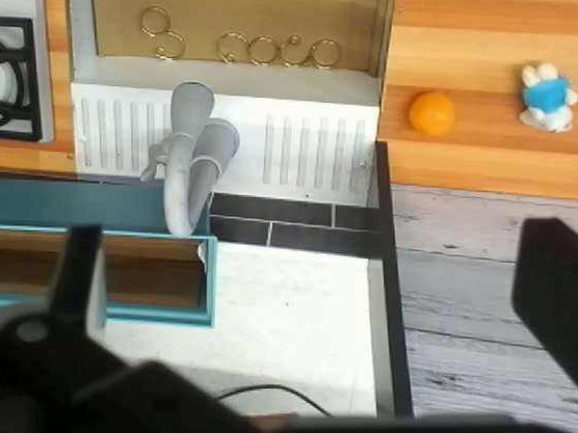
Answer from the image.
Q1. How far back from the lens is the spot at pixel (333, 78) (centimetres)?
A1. About 80 centimetres

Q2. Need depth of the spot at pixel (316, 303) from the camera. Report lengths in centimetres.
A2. About 151 centimetres

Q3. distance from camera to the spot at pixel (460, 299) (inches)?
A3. About 25 inches

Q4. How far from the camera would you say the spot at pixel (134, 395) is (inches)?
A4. About 4 inches

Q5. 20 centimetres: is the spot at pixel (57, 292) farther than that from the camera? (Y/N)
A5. N

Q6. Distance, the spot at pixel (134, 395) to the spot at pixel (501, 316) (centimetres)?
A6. About 56 centimetres

